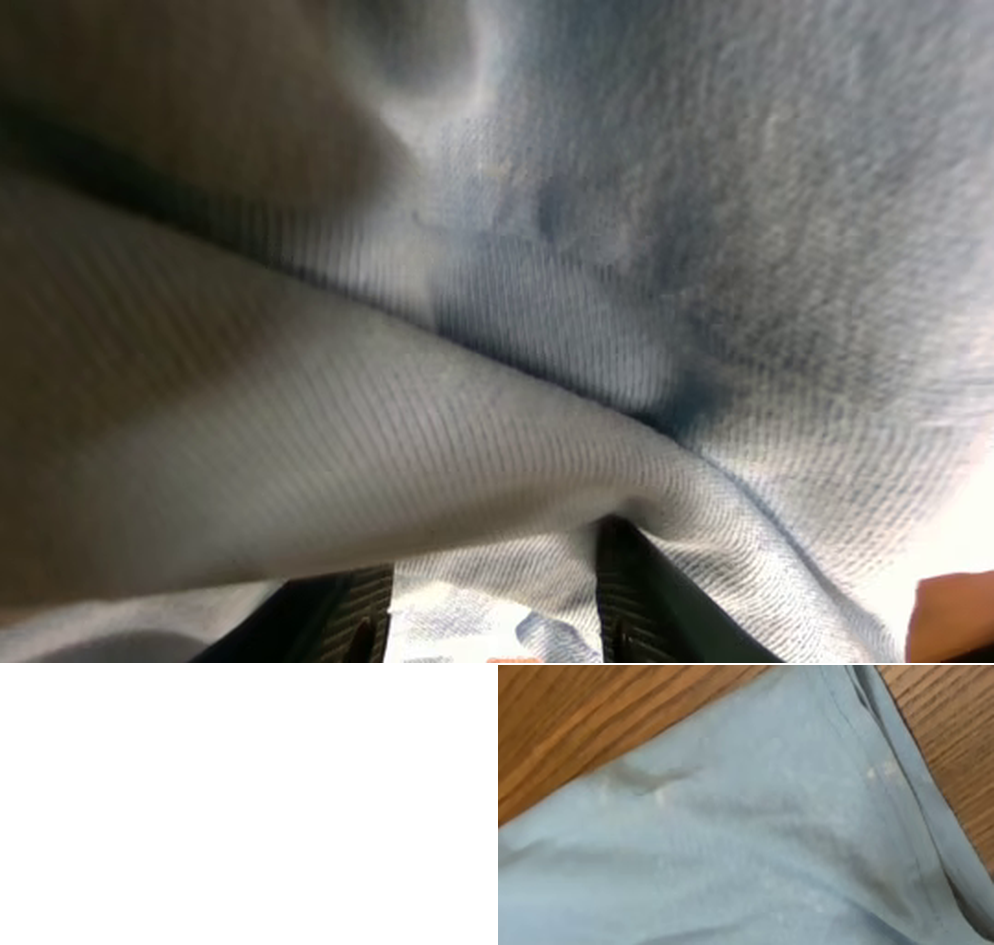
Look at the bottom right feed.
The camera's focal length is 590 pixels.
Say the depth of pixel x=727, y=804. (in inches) The camera is 10.1 inches from pixel x=727, y=804.
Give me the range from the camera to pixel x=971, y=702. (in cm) 21.9 centimetres or so.
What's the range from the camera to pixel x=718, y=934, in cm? About 27.5 centimetres from the camera.
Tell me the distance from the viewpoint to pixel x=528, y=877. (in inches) Close to 12.1 inches.
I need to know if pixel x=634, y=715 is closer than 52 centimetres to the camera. yes
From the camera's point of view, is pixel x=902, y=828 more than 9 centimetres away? yes
